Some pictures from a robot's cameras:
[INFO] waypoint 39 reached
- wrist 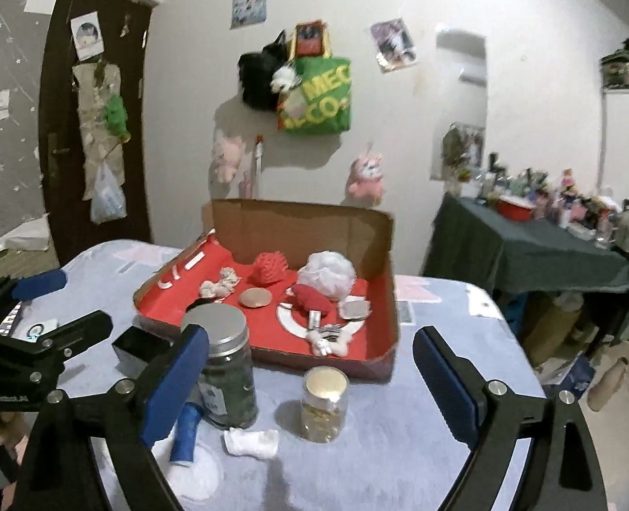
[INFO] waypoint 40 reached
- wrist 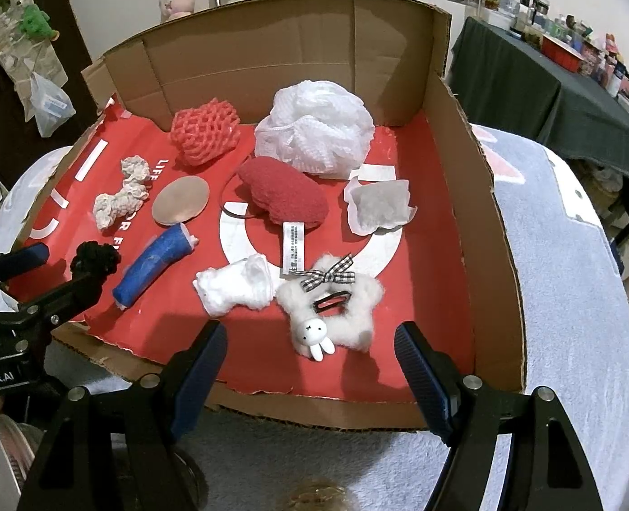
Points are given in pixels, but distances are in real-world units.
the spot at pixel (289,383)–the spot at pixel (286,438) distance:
3.3cm
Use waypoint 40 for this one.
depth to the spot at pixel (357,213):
19.1cm
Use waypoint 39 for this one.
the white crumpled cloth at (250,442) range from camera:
20.8cm
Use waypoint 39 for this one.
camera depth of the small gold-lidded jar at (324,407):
20.8cm
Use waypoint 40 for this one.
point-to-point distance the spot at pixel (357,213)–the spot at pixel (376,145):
9.6cm
